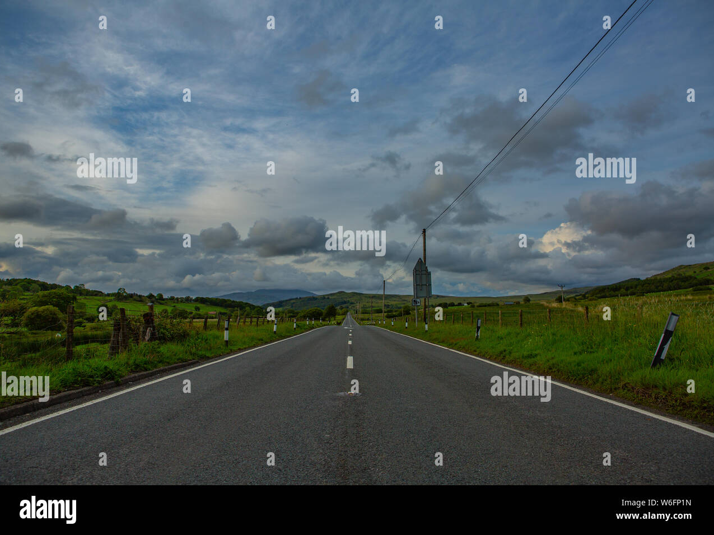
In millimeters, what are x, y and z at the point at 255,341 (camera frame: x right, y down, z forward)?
(-5006, 3623, 19809)

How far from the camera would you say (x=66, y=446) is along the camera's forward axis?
417 centimetres

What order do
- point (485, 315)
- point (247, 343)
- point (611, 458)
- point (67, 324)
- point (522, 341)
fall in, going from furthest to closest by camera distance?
point (485, 315), point (247, 343), point (522, 341), point (67, 324), point (611, 458)

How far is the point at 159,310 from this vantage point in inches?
582

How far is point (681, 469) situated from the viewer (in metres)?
3.53

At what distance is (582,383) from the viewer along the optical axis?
8.19 meters

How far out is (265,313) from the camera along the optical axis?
4552 cm

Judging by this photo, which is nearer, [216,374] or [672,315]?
[672,315]

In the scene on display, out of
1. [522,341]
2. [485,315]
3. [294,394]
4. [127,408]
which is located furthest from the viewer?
[485,315]

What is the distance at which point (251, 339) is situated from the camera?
19.8 meters

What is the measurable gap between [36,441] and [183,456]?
1801mm

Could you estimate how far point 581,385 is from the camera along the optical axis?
8.05m

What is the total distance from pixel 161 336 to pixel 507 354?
11.5m

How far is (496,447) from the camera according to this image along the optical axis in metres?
4.16

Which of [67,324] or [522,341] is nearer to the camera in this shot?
[67,324]

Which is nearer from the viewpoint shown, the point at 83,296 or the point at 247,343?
the point at 247,343

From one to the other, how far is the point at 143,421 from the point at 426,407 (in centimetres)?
386

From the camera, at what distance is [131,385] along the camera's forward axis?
778 cm

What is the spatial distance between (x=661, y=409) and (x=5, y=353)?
11757 millimetres

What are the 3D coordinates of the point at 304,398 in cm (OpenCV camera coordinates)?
(-87, 215, 664)

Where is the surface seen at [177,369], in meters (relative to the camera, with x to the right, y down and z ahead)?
(-4.60, 2.61, 10.35)

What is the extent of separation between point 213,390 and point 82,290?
1480 inches

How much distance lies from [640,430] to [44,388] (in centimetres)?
858
